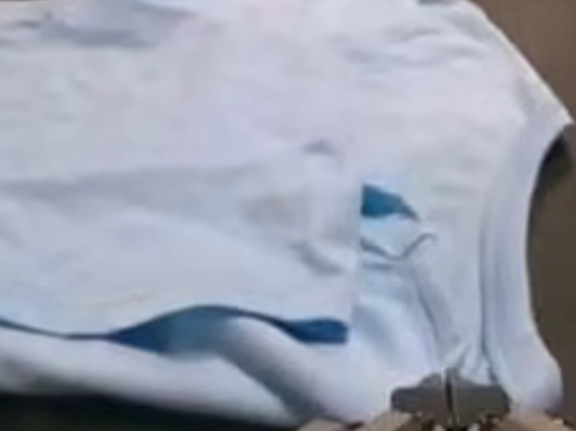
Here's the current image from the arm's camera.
Checking: how far is the spot at pixel <551, 54> from my camera right now?
Answer:
429 mm
Seen from the camera, which is farther off, the spot at pixel <397, 82> or the spot at pixel <150, 24>?
Answer:
The spot at pixel <150, 24>
Estimate, in the real 3D scene, the distance from the spot at pixel <82, 102> to the spot at pixel <551, 54>.
Answer:
244 mm
More than 940 mm between the camera and the spot at pixel <82, 102>?
Answer:
No
How far away from the viewer does the spot at pixel <506, 8> sit?
Answer:
472 mm
